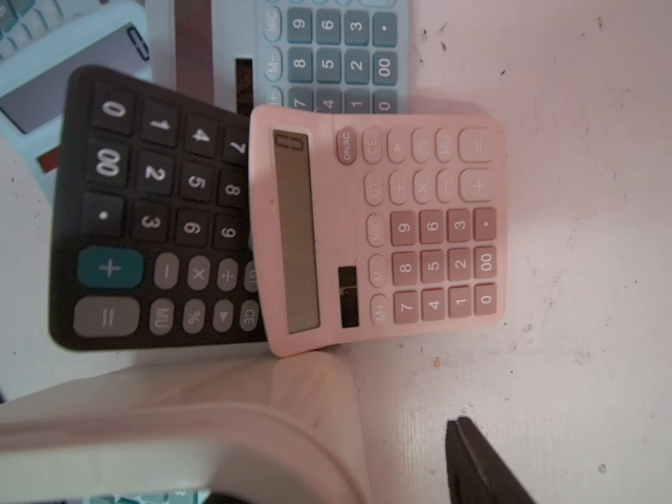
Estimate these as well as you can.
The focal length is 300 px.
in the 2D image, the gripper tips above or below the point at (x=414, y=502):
above
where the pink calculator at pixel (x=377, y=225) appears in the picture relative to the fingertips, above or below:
above
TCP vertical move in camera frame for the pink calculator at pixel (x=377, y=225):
up
